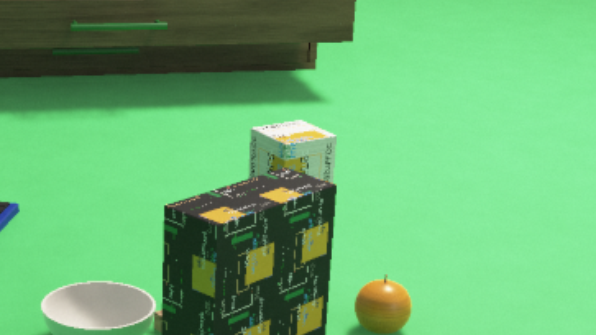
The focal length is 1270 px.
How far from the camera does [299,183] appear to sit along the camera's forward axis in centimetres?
117.7

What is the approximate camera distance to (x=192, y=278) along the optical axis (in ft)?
3.60

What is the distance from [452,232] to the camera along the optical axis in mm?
1697

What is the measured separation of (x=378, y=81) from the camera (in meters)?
2.43

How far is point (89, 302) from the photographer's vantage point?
4.469ft

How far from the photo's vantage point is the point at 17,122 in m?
2.05

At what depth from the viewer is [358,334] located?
1.39 metres

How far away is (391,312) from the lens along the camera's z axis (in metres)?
1.36

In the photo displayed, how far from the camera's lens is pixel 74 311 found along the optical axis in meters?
1.35
